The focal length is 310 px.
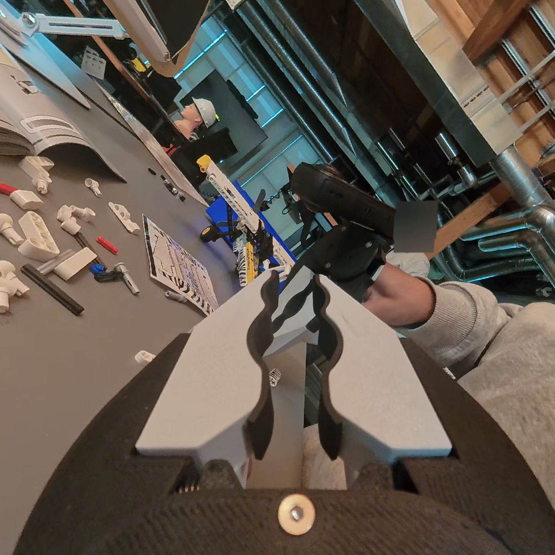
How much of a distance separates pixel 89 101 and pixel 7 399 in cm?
59.6

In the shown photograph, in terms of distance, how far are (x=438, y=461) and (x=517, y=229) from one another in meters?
3.231

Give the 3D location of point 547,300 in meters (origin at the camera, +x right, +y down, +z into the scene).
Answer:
(2.875, 0.257, 3.012)

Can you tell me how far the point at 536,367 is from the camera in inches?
10.13

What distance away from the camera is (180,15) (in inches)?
19.33

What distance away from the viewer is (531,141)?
289.2 cm

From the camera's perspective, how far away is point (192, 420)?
0.224 feet

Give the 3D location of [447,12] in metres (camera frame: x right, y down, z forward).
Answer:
(1.575, -2.394, 2.935)

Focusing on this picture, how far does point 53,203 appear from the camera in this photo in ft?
0.747

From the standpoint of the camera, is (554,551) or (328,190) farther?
(328,190)

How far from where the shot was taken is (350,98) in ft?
15.725

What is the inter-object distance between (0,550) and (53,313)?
98 millimetres

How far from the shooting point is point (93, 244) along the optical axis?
231 millimetres

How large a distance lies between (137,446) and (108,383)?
10.0 centimetres

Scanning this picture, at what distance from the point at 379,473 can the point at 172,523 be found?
0.037m

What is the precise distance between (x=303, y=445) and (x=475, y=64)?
3918mm

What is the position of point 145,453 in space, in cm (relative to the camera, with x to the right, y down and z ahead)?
(-2.7, 3.7, 6.2)

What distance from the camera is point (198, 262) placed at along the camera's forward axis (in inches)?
16.62

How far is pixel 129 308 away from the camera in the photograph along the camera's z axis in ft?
0.688
